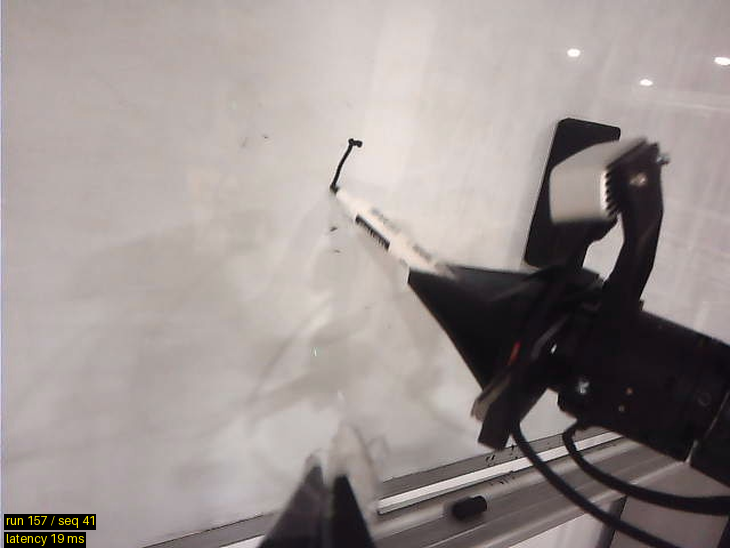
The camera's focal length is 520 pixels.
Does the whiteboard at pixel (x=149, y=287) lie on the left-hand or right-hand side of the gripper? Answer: left
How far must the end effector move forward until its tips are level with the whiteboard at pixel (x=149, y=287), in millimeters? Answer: 181
